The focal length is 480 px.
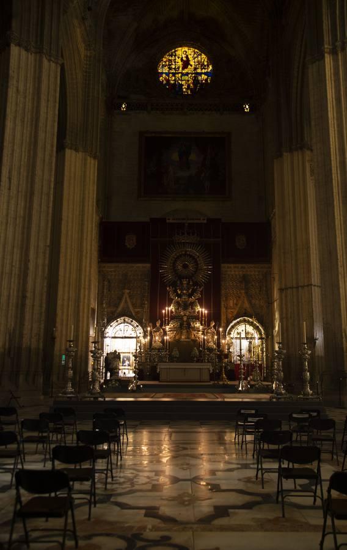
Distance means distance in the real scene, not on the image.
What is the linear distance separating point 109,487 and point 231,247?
2142cm

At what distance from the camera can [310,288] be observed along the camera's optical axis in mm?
20531

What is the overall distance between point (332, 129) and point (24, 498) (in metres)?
13.9

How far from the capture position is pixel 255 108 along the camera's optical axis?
29906mm

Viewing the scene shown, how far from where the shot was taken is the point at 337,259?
14.6 metres

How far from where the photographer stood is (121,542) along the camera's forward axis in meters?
4.11

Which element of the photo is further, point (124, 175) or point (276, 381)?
point (124, 175)

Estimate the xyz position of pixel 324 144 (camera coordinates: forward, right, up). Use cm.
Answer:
(1552, 491, 423)

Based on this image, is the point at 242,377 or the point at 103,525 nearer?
the point at 103,525

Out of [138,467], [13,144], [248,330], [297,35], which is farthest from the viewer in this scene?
[248,330]

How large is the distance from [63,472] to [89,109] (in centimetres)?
2060

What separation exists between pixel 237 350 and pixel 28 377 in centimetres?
1467

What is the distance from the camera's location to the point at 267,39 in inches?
1084

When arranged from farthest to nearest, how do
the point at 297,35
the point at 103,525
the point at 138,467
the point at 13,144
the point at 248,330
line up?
the point at 248,330 > the point at 297,35 > the point at 13,144 > the point at 138,467 > the point at 103,525

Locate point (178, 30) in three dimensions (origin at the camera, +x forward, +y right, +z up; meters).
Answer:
(30.84, 0.30, 15.74)

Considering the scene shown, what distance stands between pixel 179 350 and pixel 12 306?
9.93 meters

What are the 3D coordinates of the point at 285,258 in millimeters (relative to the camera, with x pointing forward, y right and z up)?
(21812, 5114, 739)

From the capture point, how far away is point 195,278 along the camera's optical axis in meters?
26.0

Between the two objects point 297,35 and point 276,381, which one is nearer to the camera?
point 276,381

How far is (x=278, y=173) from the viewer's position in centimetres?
2295

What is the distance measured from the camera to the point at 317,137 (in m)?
15.7

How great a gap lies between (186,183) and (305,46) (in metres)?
10.7

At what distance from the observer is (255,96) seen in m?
29.7
